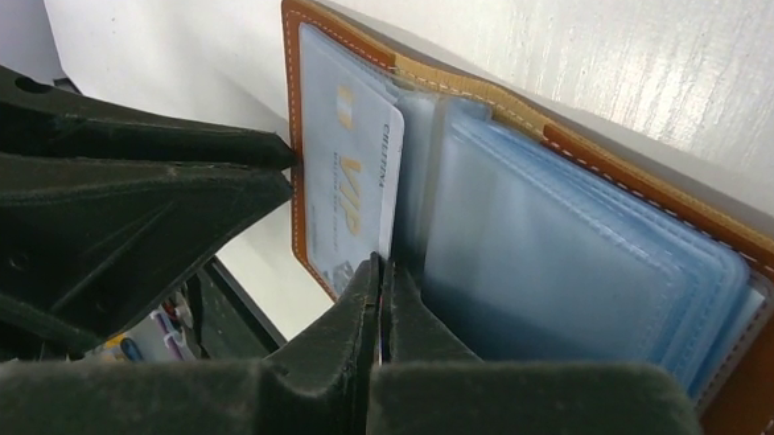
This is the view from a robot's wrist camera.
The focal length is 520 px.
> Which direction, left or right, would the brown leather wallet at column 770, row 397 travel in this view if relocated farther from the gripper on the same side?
Right
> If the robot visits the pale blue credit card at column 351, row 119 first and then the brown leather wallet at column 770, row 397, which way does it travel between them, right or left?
Right
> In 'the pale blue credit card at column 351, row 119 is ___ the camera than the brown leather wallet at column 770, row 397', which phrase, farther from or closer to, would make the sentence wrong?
Closer to
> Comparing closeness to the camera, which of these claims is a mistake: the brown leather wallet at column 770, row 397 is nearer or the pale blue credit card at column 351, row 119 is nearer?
The pale blue credit card is nearer
